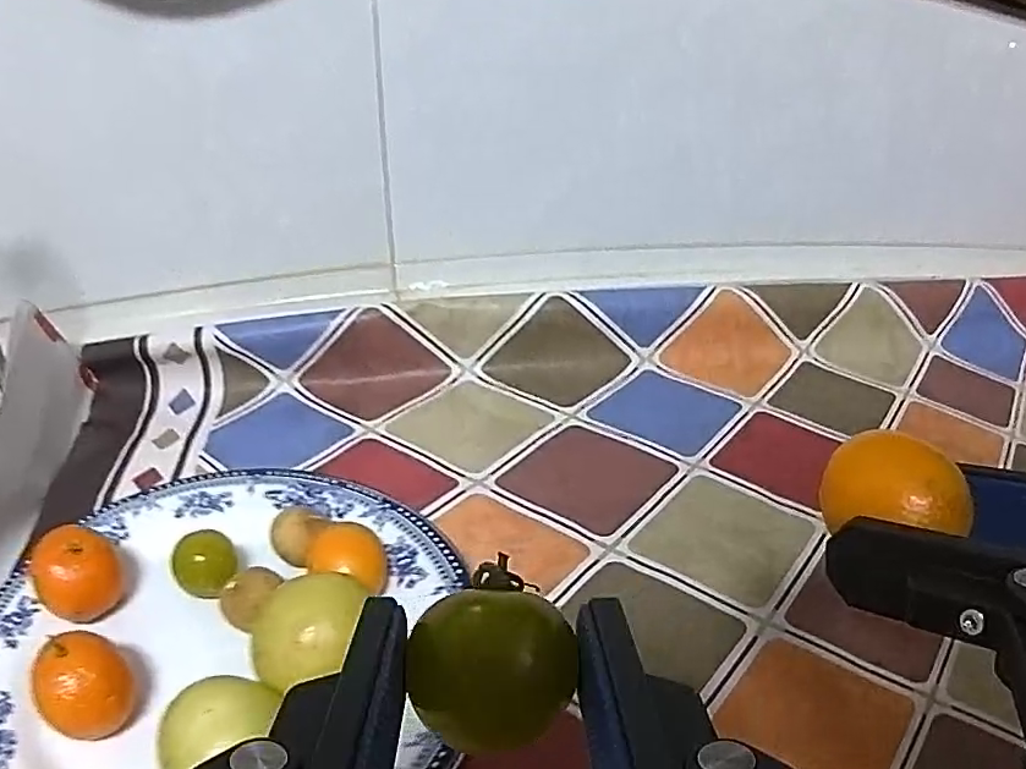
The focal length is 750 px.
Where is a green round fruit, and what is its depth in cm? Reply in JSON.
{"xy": [488, 659], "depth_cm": 10.9}
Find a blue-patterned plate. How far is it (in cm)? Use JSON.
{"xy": [176, 637], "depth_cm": 27.9}
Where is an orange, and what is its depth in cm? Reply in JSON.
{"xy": [896, 477], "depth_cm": 14.4}
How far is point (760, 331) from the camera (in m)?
0.456
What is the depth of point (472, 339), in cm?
44.5
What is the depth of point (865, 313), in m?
0.459
